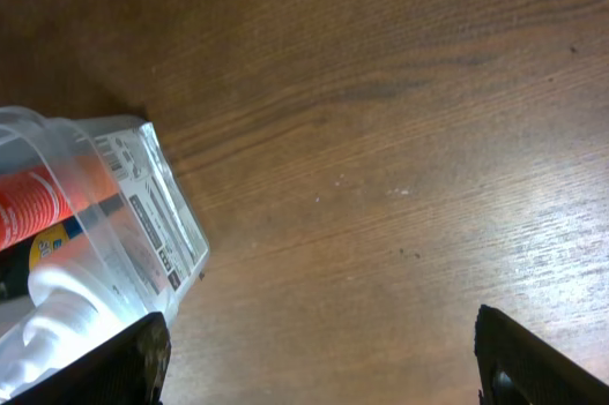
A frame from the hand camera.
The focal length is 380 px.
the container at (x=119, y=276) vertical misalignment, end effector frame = 3.3 centimetres down
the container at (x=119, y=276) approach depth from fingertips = 6.7 centimetres
